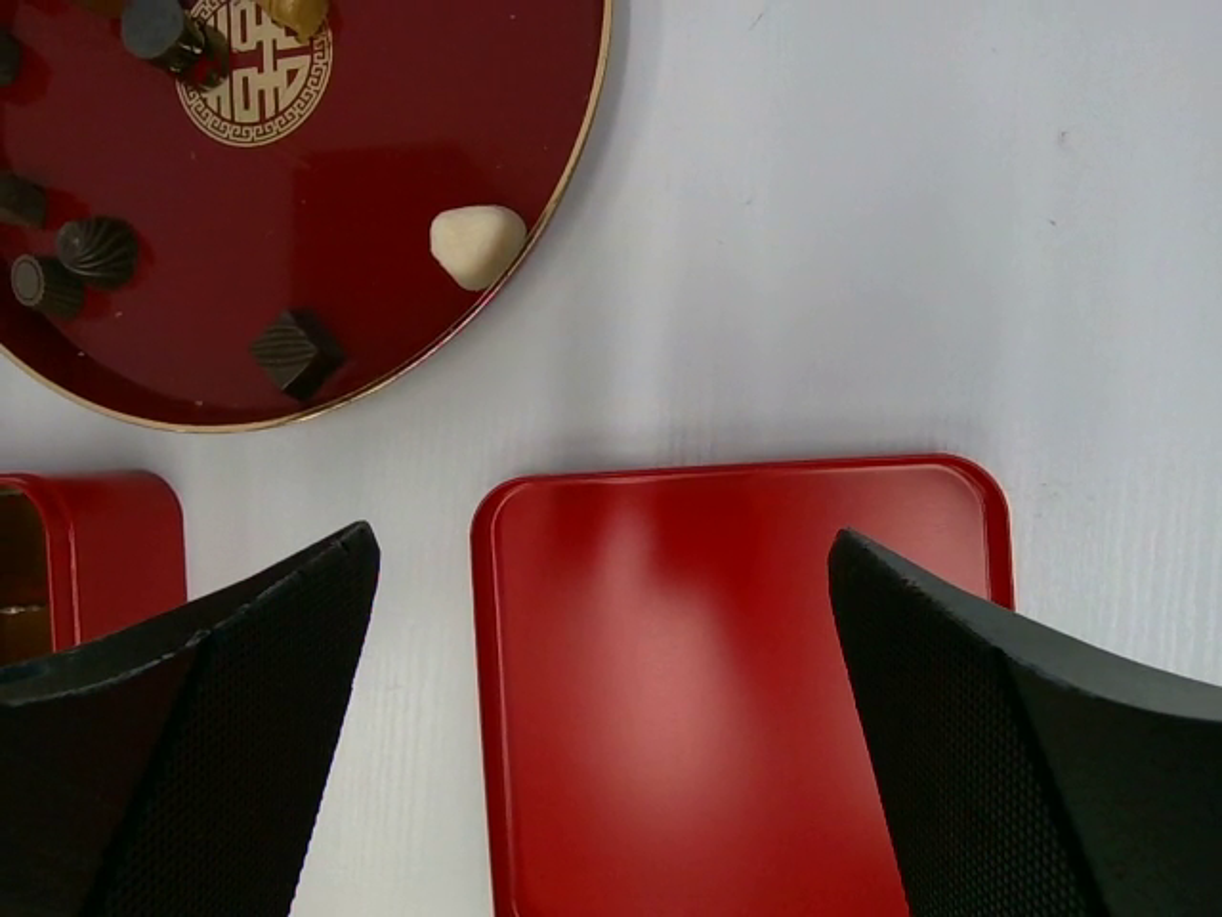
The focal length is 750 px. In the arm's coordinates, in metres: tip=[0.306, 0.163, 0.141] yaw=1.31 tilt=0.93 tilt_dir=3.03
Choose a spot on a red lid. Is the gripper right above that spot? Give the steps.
Red lid: at (676, 763)
Going straight down, the gripper lands at: (671, 520)
Offset right in the picture ~ 0.003 m
Offset up in the picture ~ -0.088 m
Picture right, in the arm's axes = (cos(yaw), sin(yaw)) = (cos(1.31), sin(1.31)) = (0.258, 0.966)
Picture up, in the arm's axes = (-sin(yaw), cos(yaw)) = (-0.966, 0.258)
Move = offset right * picture right + offset up * picture up = 0.003 * (0.258, 0.966) + (-0.088) * (-0.966, 0.258) = (0.086, -0.020) m
Goal = tip + move = (0.306, 0.163) + (0.086, -0.020) = (0.392, 0.143) m
Distance to move = sqrt(0.086**2 + (-0.020)**2) = 0.088 m
Lined up (within 0.02 m)? 0.088 >= 0.02, so no
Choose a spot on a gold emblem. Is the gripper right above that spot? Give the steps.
Gold emblem: at (277, 81)
Going straight down, the gripper lands at: (671, 520)
Offset right in the picture ~ -0.156 m
Offset up in the picture ~ 0.170 m
Picture right, in the arm's axes = (cos(yaw), sin(yaw)) = (cos(1.31), sin(1.31)) = (0.258, 0.966)
Picture up, in the arm's axes = (-sin(yaw), cos(yaw)) = (-0.966, 0.258)
Move = offset right * picture right + offset up * picture up = -0.156 * (0.258, 0.966) + 0.170 * (-0.966, 0.258) = (-0.204, -0.107) m
Goal = tip + move = (0.306, 0.163) + (-0.204, -0.107) = (0.102, 0.056) m
Distance to move = sqrt((-0.204)**2 + (-0.107)**2) = 0.230 m
Lined up (within 0.02 m)? 0.230 >= 0.02, so no
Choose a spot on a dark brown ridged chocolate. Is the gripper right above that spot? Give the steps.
Dark brown ridged chocolate: at (100, 249)
Going straight down, the gripper lands at: (671, 520)
Offset right in the picture ~ -0.225 m
Offset up in the picture ~ 0.103 m
Picture right, in the arm's axes = (cos(yaw), sin(yaw)) = (cos(1.31), sin(1.31)) = (0.258, 0.966)
Picture up, in the arm's axes = (-sin(yaw), cos(yaw)) = (-0.966, 0.258)
Move = offset right * picture right + offset up * picture up = -0.225 * (0.258, 0.966) + 0.103 * (-0.966, 0.258) = (-0.158, -0.191) m
Goal = tip + move = (0.306, 0.163) + (-0.158, -0.191) = (0.148, -0.028) m
Distance to move = sqrt((-0.158)**2 + (-0.191)**2) = 0.248 m
Lined up (within 0.02 m)? 0.248 >= 0.02, so no
